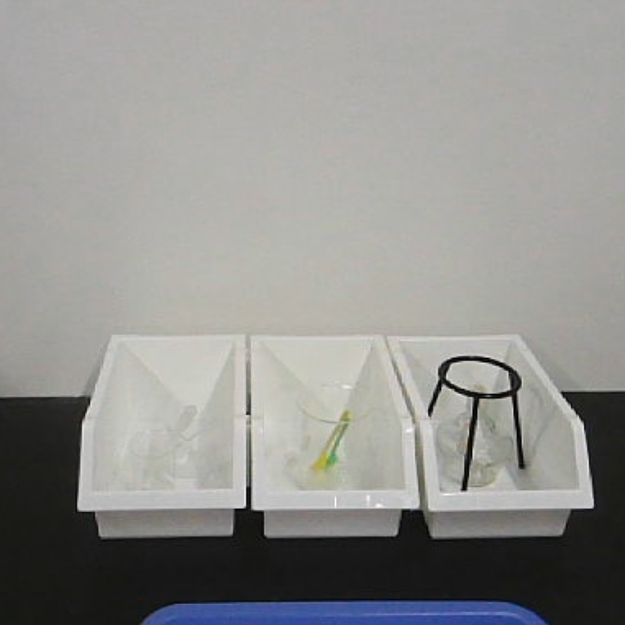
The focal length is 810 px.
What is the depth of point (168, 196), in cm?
91.8
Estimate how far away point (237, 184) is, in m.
0.917
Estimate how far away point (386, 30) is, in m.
0.851
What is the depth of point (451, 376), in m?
0.925
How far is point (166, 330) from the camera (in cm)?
98.3
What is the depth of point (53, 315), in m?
0.972
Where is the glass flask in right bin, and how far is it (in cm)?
(494, 469), 86.9 cm
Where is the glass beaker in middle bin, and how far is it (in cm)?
(328, 424), 94.3 cm
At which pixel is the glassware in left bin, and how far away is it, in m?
(171, 458), 0.880 m
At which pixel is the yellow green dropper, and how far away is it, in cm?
(327, 460), 86.0 cm
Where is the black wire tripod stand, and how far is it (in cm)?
(443, 384), 92.7 cm
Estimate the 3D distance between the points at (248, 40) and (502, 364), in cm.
45.7
